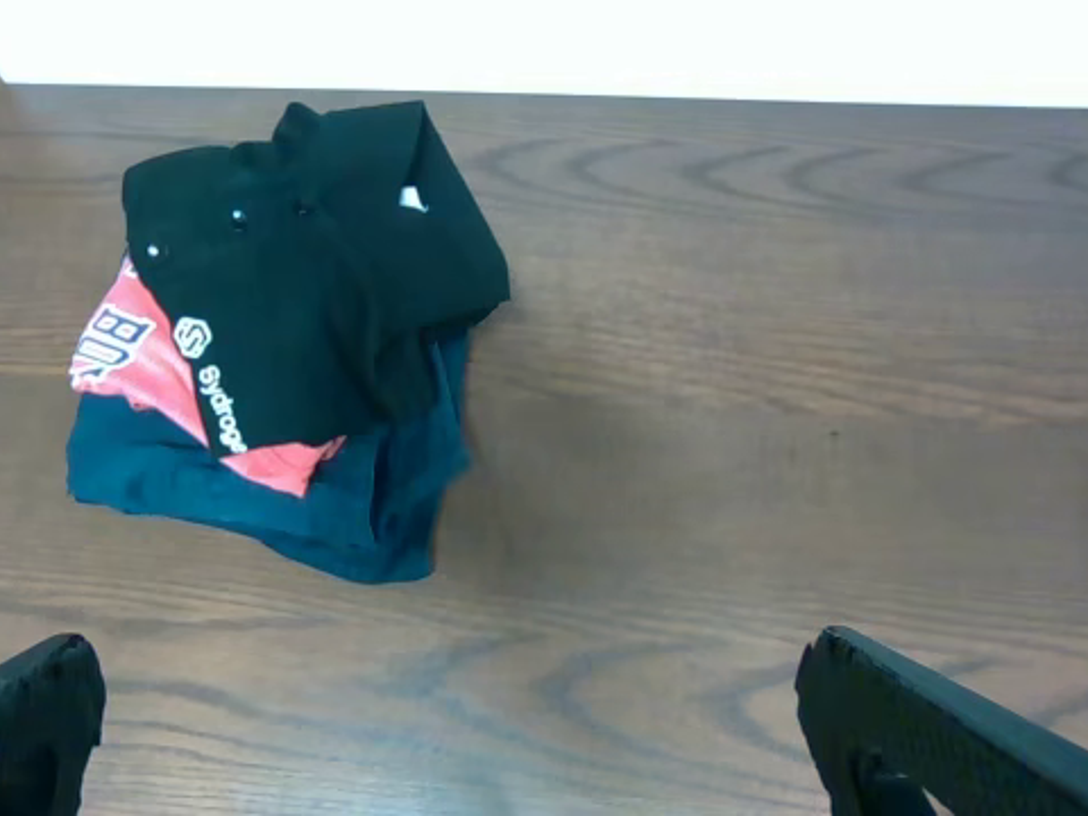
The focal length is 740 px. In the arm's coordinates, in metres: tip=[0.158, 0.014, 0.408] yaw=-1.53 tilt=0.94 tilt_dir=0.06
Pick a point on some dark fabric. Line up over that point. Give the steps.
Dark fabric: pixel (323, 279)
Going straight down, the gripper lands at: (458, 769)
Gap right in the image ≈ -0.081 m
Gap up in the image ≈ 0.253 m
Image right, in the arm's axes = (cos(yaw), sin(yaw)) = (cos(-1.53), sin(-1.53)) = (0.041, -0.999)
Image up, in the arm's axes = (-sin(yaw), cos(yaw)) = (0.999, 0.041)
Move = gap right × image right + gap up × image up = -0.081 × (0.041, -0.999) + 0.253 × (0.999, 0.041) = (0.249, 0.091) m
Goal = tip + move = (0.158, 0.014) + (0.249, 0.091) = (0.407, 0.105) m
Distance to move = √(0.249² + 0.091²) = 0.265 m
Lined up already (within 0.02 m)? 0.265 ≥ 0.02, so no
